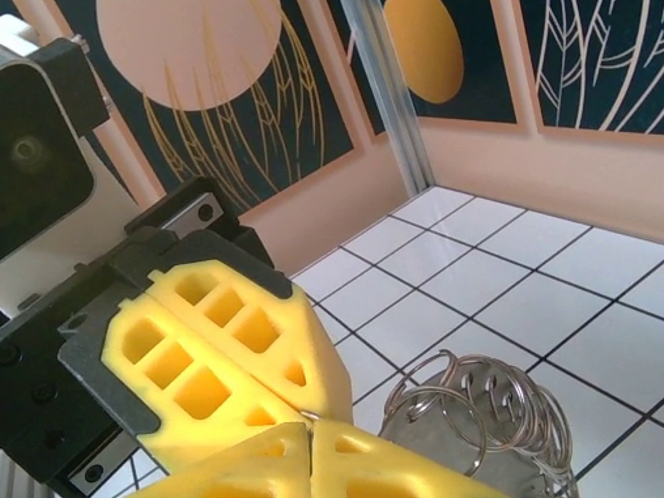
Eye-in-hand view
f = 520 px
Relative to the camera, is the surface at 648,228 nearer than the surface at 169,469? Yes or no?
no
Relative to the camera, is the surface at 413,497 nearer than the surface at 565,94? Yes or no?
yes
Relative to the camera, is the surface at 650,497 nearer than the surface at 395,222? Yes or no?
yes
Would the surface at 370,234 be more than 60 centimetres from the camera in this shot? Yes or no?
yes
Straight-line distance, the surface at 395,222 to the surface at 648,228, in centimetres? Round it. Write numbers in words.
thirty-five centimetres
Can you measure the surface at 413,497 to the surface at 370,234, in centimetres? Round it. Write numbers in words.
seventy-six centimetres
